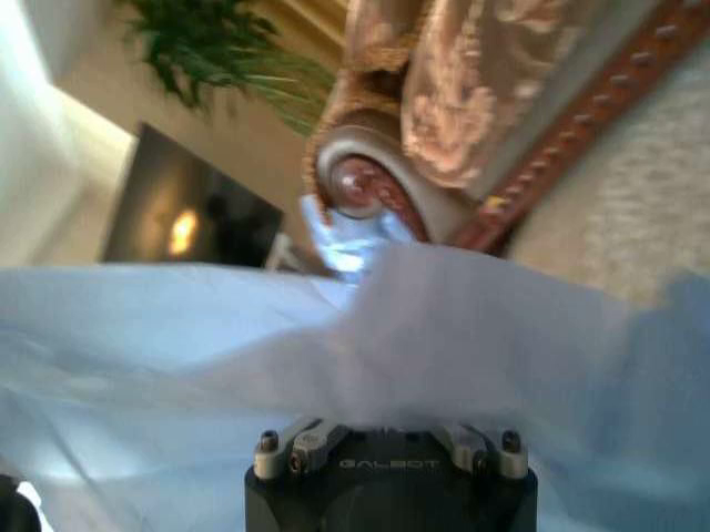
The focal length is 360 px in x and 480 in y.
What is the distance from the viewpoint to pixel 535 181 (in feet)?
2.794

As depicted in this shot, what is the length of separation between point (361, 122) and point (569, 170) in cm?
54.1

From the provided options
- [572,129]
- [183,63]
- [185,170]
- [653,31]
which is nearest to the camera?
[653,31]

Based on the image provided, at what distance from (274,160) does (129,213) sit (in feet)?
3.162

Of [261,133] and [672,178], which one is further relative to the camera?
[261,133]

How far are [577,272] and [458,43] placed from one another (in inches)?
17.66

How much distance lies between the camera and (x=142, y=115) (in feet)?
7.753

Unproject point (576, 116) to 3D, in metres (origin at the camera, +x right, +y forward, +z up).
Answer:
(0.449, 0.734, 0.240)

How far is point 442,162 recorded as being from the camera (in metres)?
0.813

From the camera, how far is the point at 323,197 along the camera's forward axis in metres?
1.078

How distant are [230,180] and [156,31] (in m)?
0.699

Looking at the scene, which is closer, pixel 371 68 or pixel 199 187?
pixel 371 68

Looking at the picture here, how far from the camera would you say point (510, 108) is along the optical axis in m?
0.684

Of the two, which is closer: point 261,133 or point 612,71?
point 612,71

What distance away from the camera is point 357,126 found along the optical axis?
0.923 meters

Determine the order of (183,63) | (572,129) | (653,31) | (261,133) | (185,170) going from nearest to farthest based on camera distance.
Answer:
(653,31)
(572,129)
(183,63)
(185,170)
(261,133)

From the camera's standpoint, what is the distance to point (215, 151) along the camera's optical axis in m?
2.446

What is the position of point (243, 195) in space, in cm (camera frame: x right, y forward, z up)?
(-72.1, 227.3, 36.6)

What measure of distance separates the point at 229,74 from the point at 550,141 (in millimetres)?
1679

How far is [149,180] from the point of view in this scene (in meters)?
2.242

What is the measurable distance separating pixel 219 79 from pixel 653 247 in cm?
198.0

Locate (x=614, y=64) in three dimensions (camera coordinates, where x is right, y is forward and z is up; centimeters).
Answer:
(47.3, 65.8, 28.8)

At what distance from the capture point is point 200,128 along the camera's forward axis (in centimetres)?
244.2
